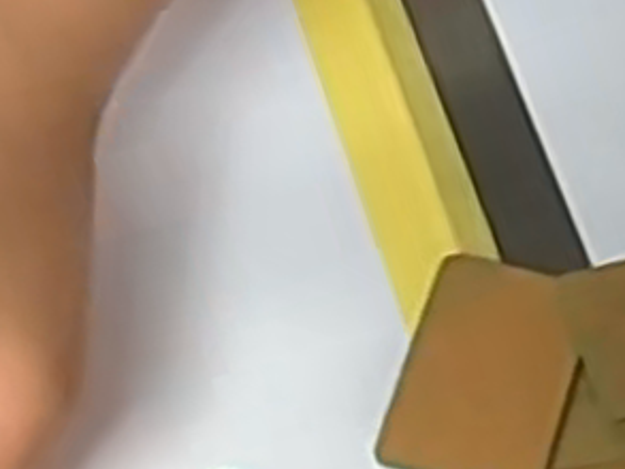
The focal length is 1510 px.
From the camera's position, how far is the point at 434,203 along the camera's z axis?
337 millimetres

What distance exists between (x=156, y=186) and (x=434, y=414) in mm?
90

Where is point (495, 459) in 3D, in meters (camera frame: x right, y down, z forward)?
(0.037, 0.046, 0.304)

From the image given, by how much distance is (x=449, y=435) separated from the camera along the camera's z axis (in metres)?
0.307

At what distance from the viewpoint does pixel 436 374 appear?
0.314 meters

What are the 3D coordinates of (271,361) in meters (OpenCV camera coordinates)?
(-0.008, 0.027, 0.326)

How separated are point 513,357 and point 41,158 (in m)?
0.102

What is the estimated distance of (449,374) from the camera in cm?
31.3

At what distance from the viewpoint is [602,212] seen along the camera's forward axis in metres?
0.331

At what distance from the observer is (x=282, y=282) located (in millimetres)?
337

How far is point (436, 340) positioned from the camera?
0.317 metres

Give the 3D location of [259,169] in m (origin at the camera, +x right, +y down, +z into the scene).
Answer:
(-0.012, -0.015, 0.352)

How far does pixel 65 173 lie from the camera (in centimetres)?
30.1

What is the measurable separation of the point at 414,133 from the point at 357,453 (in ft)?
0.258

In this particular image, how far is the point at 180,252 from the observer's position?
0.348m
